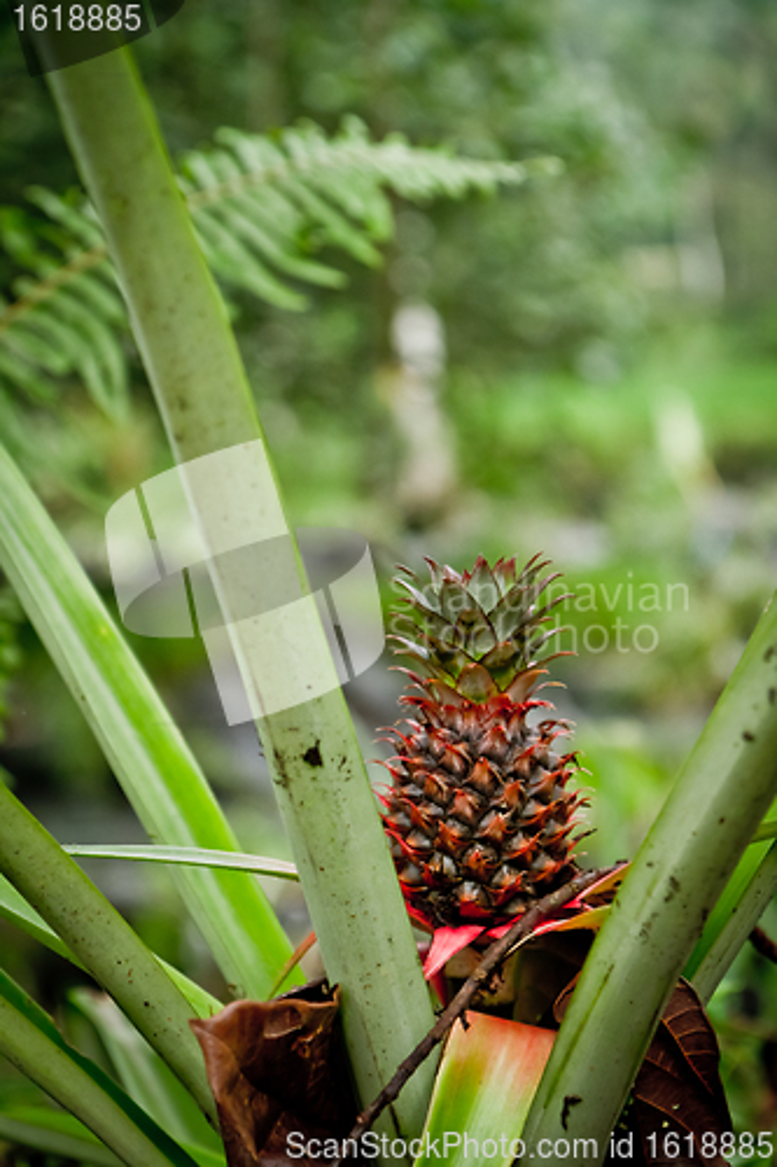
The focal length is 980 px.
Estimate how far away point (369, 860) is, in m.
0.32
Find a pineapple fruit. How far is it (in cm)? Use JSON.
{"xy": [479, 752], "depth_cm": 43.5}
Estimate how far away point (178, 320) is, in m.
0.28
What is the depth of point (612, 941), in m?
0.30
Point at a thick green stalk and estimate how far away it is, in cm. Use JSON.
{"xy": [255, 509], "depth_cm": 29.4}
